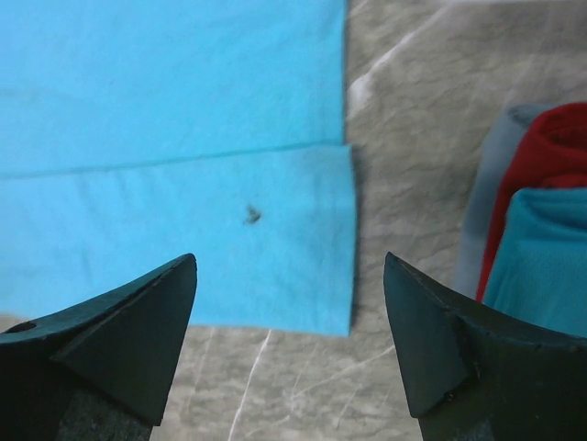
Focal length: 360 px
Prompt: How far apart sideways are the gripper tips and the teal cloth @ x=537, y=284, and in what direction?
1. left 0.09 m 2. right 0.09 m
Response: 2

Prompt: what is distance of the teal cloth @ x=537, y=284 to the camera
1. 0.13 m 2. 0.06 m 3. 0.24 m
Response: 1

